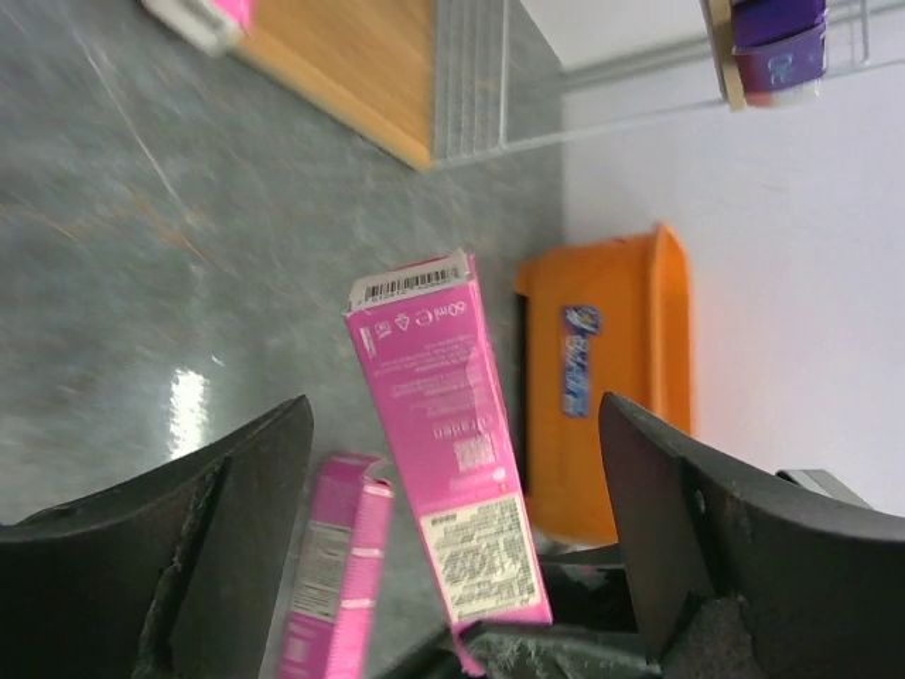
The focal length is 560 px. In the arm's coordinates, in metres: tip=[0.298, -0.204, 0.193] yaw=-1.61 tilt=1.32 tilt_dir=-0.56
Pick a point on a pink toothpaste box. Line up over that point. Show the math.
Pink toothpaste box: at (337, 580)
Going straight down, the gripper lands at: (389, 410)
Gap right in the picture ≈ 0.139 m (as if seen from straight overhead; perspective puts the point's pixel left of the landing spot)
Gap up in the picture ≈ -0.104 m
Picture right, in the arm's axes = (cos(yaw), sin(yaw)) = (cos(-1.61), sin(-1.61)) = (-0.039, -0.999)
Picture up, in the arm's axes = (-sin(yaw), cos(yaw)) = (0.999, -0.039)
Move = gap right × picture right + gap up × picture up = 0.139 × (-0.039, -0.999) + (-0.104) × (0.999, -0.039) = (-0.109, -0.135) m
New position = tip + move = (0.298, -0.204) + (-0.109, -0.135) = (0.189, -0.339) m
Length of the move = √((-0.109)² + (-0.135)²) = 0.174 m
Already lined up (within 0.02 m)? 0.174 ≥ 0.02, so no
